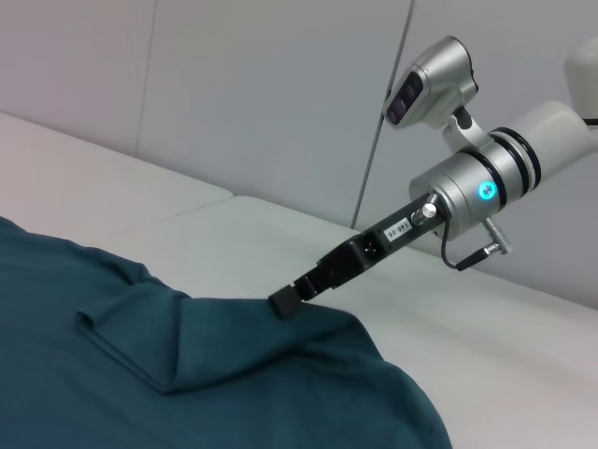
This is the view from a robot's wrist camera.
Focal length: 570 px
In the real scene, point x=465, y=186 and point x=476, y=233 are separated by 355 millimetres, point to point.
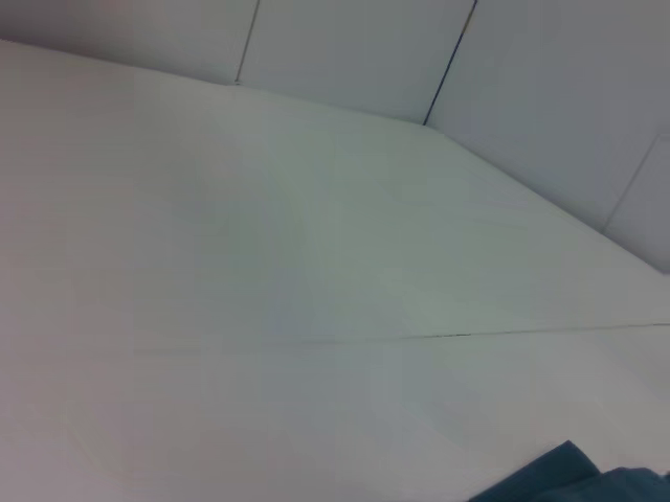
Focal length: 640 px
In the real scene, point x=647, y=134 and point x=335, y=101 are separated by 451 millimetres, point to point.
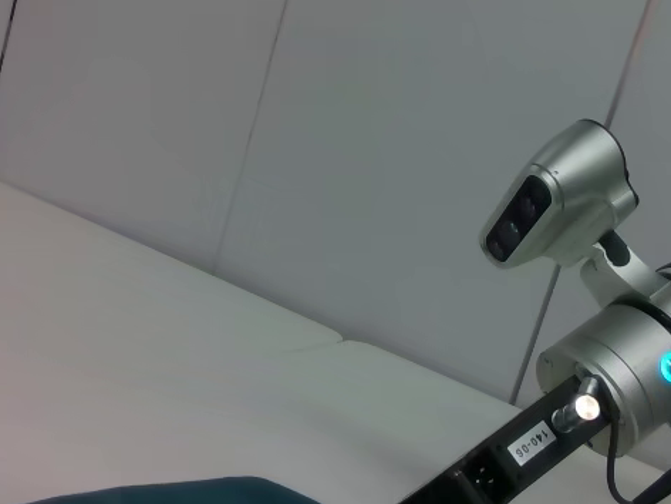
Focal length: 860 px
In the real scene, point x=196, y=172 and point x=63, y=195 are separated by 204 millimetres, point to point.
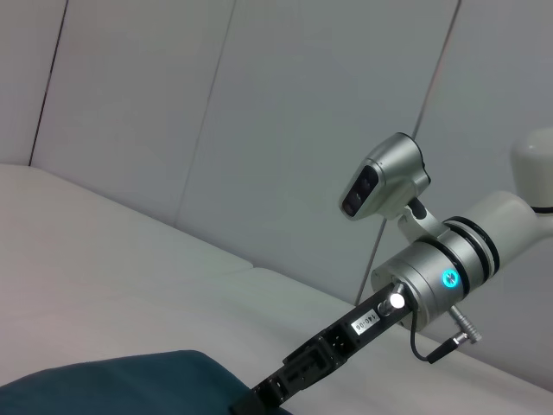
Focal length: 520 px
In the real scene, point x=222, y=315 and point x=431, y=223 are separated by 288 millimetres, point to point.
